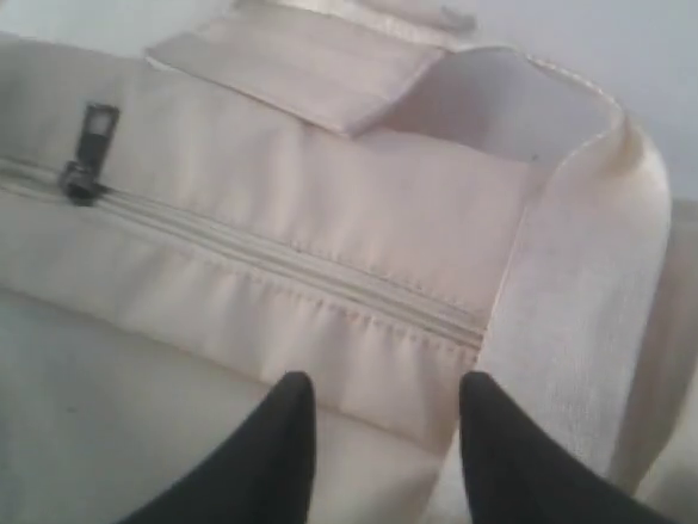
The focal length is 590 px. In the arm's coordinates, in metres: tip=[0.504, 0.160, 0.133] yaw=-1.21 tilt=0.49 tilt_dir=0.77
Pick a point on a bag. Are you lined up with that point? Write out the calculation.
Bag: pixel (295, 217)
Spot straight below the gripper: (418, 395)
Gap right in the picture ≈ -0.041 m
Gap up in the picture ≈ 0.053 m
Picture right, in the arm's axes = (cos(yaw), sin(yaw)) = (cos(-1.21), sin(-1.21)) = (0.353, -0.936)
Picture up, in the arm's axes = (-sin(yaw), cos(yaw)) = (0.936, 0.353)
Move = gap right * picture right + gap up * picture up = -0.041 * (0.353, -0.936) + 0.053 * (0.936, 0.353) = (0.035, 0.057) m
Goal = tip + move = (0.504, 0.160) + (0.035, 0.057) = (0.539, 0.217) m
Length of the move = sqrt(0.035^2 + 0.057^2) = 0.067 m
Lined up (within 0.02 m)? 0.067 >= 0.02, so no
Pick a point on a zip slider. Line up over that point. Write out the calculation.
Zip slider: pixel (78, 182)
Spot straight below the gripper: (418, 395)
Gap right in the picture ≈ -0.116 m
Gap up in the picture ≈ 0.065 m
Picture right, in the arm's axes = (cos(yaw), sin(yaw)) = (cos(-1.21), sin(-1.21)) = (0.353, -0.936)
Picture up, in the arm's axes = (-sin(yaw), cos(yaw)) = (0.936, 0.353)
Move = gap right * picture right + gap up * picture up = -0.116 * (0.353, -0.936) + 0.065 * (0.936, 0.353) = (0.020, 0.132) m
Goal = tip + move = (0.504, 0.160) + (0.020, 0.132) = (0.524, 0.292) m
Length of the move = sqrt(0.020^2 + 0.132^2) = 0.134 m
Lined up before moving (within 0.02 m)? 0.134 >= 0.02, so no
